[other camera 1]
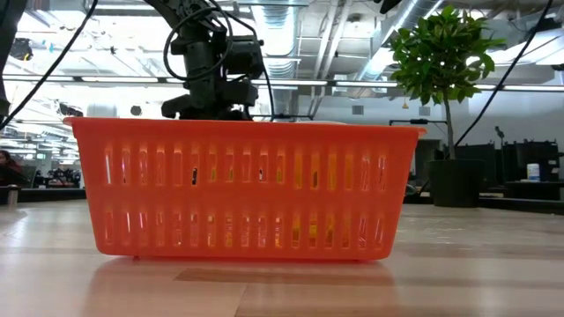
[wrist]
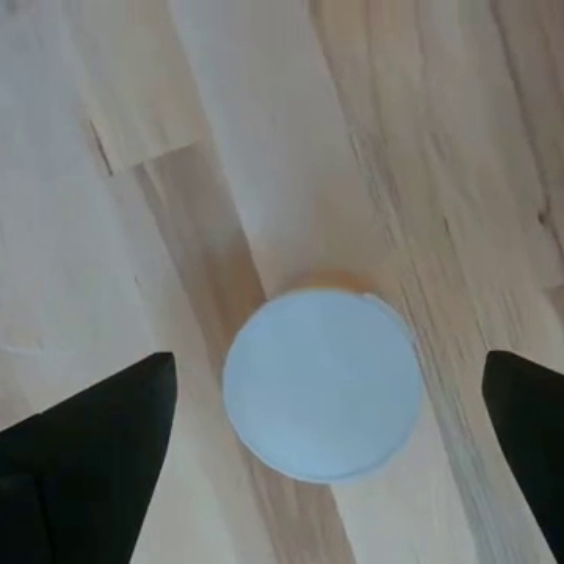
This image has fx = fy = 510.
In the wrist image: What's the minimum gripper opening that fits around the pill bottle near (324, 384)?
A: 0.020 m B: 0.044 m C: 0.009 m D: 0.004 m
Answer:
B: 0.044 m
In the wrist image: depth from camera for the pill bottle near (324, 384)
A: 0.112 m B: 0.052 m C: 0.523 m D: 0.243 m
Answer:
A: 0.112 m
